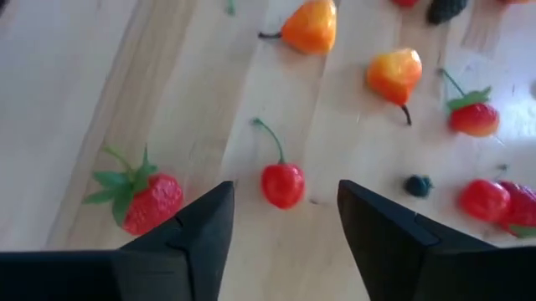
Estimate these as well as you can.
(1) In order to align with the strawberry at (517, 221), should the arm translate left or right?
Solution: right
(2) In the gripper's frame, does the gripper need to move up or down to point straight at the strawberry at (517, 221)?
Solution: down
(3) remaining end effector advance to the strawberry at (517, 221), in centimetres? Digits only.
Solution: 4
